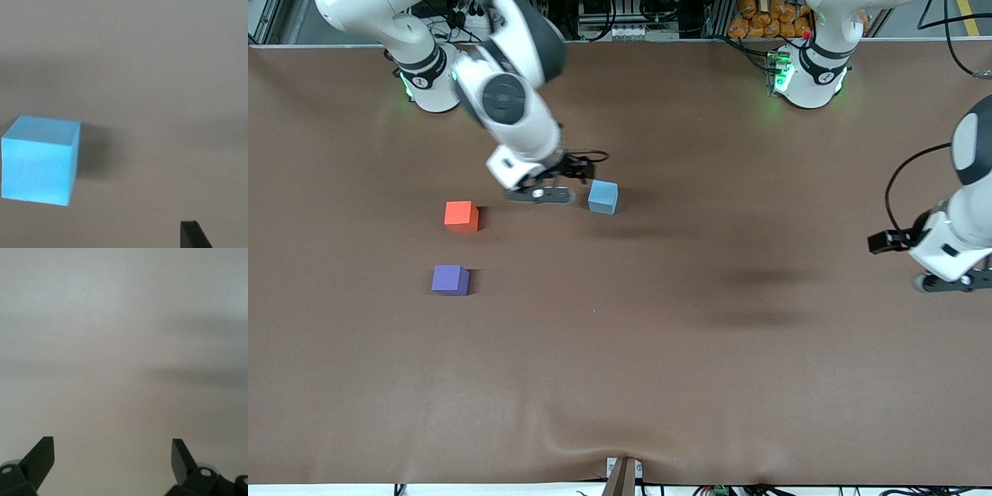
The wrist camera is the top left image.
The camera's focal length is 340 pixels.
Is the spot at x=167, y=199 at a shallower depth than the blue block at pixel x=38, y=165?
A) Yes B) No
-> B) No
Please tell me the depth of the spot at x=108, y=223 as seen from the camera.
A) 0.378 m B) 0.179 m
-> A) 0.378 m
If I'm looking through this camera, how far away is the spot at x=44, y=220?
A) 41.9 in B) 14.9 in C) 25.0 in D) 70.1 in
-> B) 14.9 in
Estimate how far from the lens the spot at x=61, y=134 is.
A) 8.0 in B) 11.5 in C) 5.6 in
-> B) 11.5 in
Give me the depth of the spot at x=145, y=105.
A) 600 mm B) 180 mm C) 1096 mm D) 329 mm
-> D) 329 mm
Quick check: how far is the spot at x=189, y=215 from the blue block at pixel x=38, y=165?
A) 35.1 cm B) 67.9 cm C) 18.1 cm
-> C) 18.1 cm
